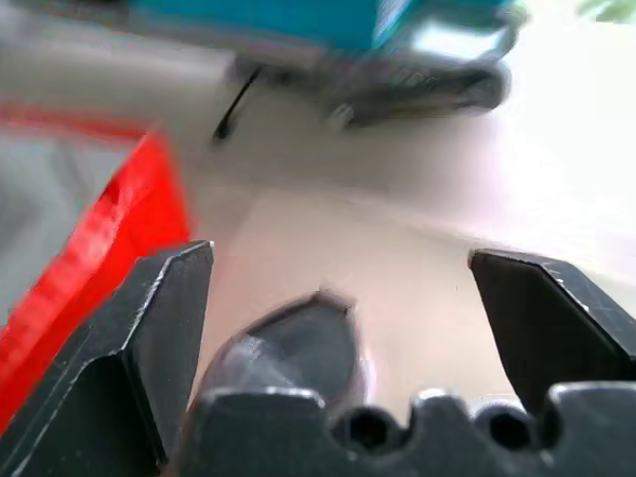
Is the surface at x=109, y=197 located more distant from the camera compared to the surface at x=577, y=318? Yes.
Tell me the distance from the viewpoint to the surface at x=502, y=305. Approx. 9 centimeters.
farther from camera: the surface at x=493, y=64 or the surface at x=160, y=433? The surface at x=493, y=64.
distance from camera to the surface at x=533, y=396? Approx. 8 centimeters.
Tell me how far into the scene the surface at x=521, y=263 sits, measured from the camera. Approx. 8 centimeters.
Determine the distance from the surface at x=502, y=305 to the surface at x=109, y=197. Approx. 17 centimeters.
